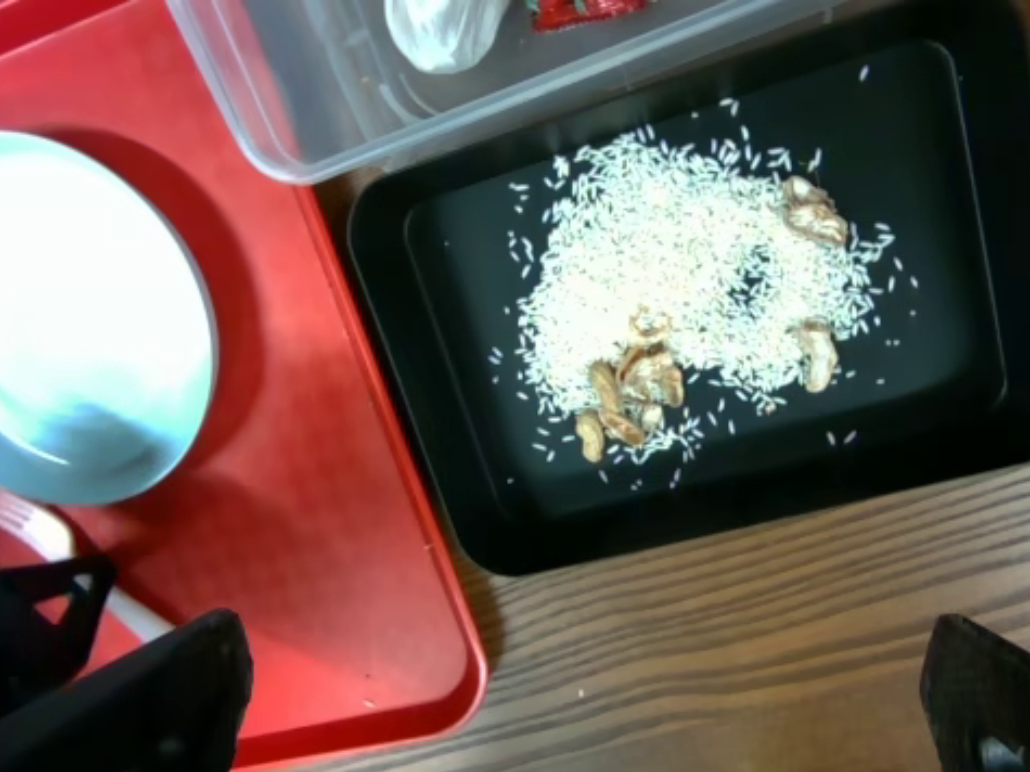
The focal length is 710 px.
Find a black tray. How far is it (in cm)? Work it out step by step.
Position in the image: (922, 129)
Endpoints: (670, 80), (770, 518)
Span in pixels = sqrt((770 - 670)**2 + (518 - 80)**2) = 449 px
Physical span ~ 19.8 cm
Distance from the camera = focal length * physical span / span in pixels = 710 * 19.8 / 449 = 31.3 cm
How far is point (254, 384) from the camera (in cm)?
35.7
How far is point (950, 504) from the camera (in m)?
0.332
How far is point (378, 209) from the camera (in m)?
0.308
